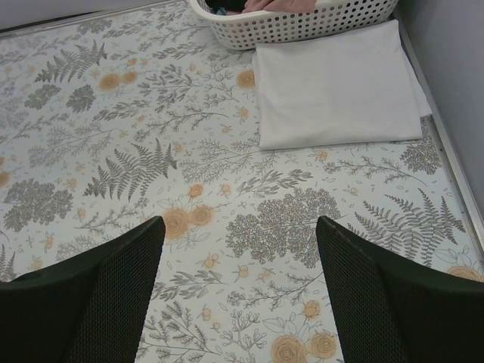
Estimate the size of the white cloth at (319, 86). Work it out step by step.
Actual size ≈ 23.0 cm
Endpoints: (256, 92), (416, 78)
Size in pixels = √((416 − 256)² + (92 − 78)²) = 161 px
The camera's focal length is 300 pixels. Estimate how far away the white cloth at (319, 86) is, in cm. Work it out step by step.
Distance = focal length × actual size ÷ size in pixels = 300 × 23.0 ÷ 161 = 42.9 cm
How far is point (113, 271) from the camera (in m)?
0.09
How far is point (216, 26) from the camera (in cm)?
46.5
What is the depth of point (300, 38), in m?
0.49
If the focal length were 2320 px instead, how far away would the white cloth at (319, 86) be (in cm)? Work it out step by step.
Distance = focal length × actual size ÷ size in pixels = 2320 × 23.0 ÷ 161 = 331.4 cm
